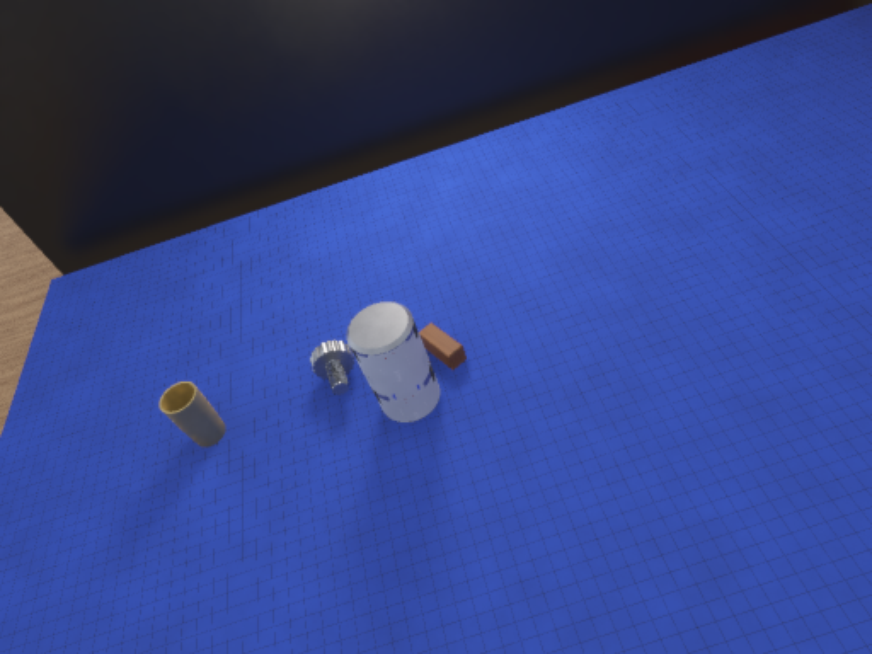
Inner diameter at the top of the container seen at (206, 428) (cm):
3.7
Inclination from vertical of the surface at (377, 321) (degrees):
90
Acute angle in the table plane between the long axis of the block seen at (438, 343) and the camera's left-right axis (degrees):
50
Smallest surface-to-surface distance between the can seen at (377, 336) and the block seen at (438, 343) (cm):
2.2
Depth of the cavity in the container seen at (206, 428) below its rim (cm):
6.8
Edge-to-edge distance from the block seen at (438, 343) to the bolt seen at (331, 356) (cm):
7.6
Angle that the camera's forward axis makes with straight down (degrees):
44
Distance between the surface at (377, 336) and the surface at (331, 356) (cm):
13.2
